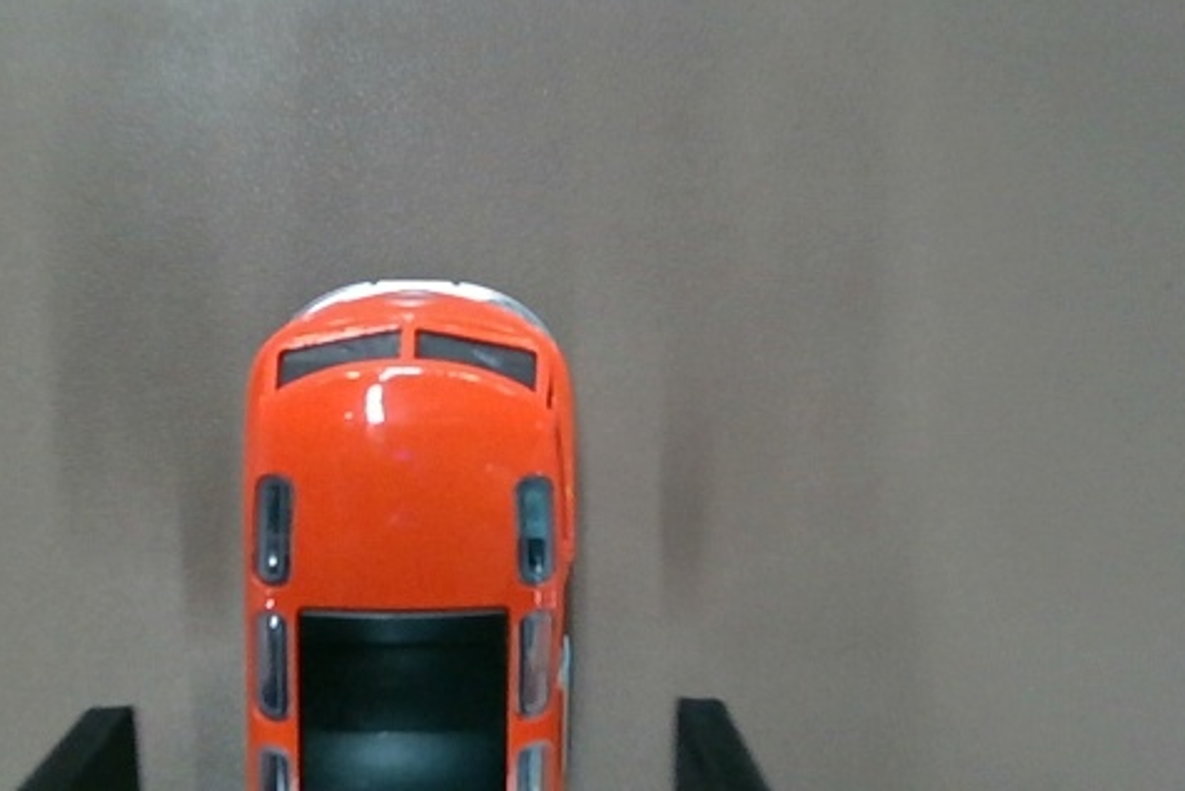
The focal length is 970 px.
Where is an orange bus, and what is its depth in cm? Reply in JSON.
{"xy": [410, 402], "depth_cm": 12.4}
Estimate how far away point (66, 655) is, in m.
0.174
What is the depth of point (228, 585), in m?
0.174
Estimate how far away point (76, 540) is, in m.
0.173
